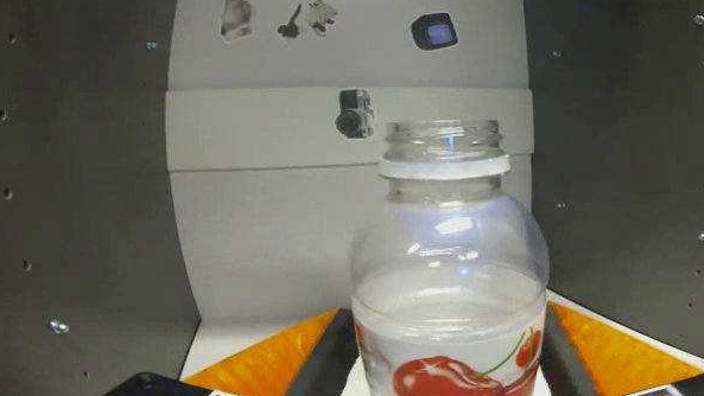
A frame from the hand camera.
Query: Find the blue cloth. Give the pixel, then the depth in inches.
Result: Not found
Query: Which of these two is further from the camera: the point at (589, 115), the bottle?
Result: point at (589, 115)
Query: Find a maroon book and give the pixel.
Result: Can't see any maroon book
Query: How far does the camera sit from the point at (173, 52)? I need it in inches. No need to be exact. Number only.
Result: 11
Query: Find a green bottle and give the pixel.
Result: Not in this picture
